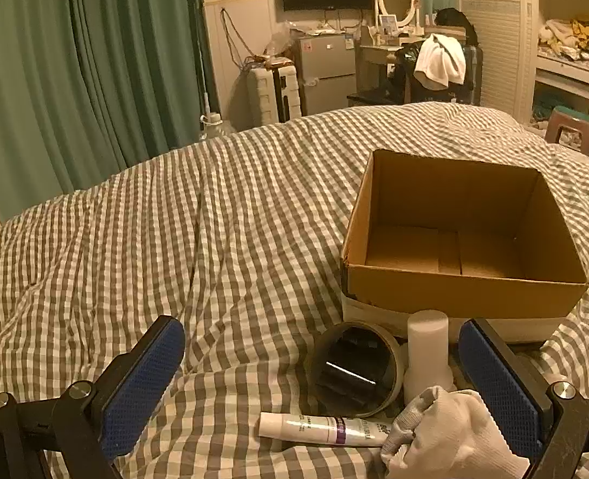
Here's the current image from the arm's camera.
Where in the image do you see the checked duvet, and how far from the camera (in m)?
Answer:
(172, 232), 0.497 m
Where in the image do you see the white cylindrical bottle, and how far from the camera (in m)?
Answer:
(427, 355), 0.229 m
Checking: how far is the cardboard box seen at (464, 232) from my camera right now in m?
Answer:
0.396
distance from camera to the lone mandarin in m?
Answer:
Not found
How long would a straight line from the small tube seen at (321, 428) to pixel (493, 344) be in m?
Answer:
0.180
